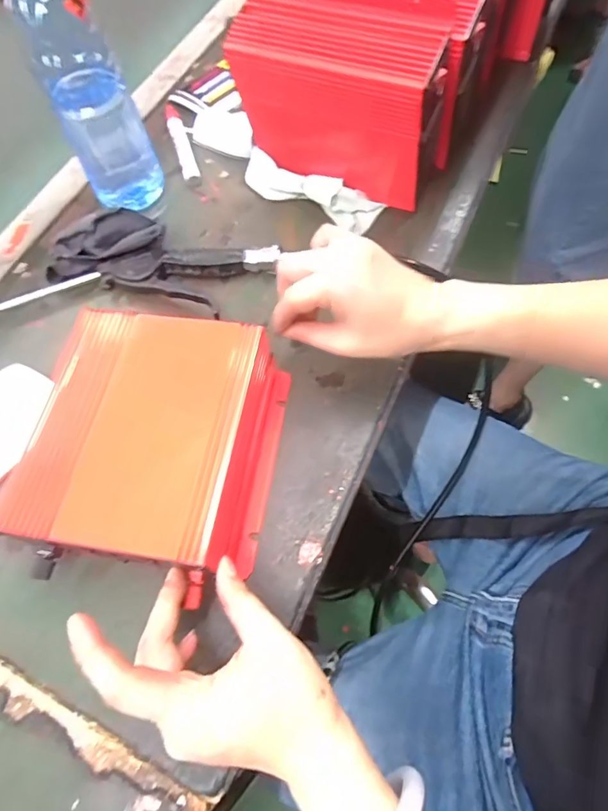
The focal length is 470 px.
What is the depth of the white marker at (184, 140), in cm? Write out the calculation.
Opposite edges: (168, 103), (195, 185)
Actual size across the line of sight ≈ 9.8 cm
Size in pixels = √((195 - 168)² + (185 - 103)²) = 86 px
Depth = focal length × actual size / size in pixels = 470 × 9.8 / 86 = 53.6 cm
